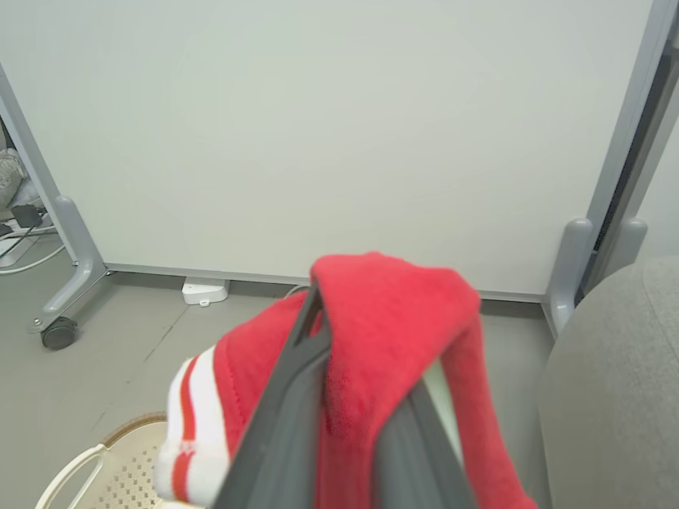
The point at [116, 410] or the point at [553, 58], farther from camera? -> As for the point at [116, 410] and the point at [553, 58], the farther away is the point at [116, 410].
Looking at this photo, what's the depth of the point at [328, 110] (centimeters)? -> The point at [328, 110] sits 59.3 centimetres from the camera.
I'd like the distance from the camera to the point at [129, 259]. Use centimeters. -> The z-distance from the camera to the point at [129, 259] is 85.6 centimetres.
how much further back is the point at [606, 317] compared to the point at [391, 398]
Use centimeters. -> With the point at [391, 398] set to zero depth, the point at [606, 317] sits at 30.1 centimetres.
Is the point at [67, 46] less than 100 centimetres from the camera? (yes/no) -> yes
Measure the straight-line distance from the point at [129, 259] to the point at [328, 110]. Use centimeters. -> distance from the point at [129, 259] to the point at [328, 110] is roughly 54.9 centimetres
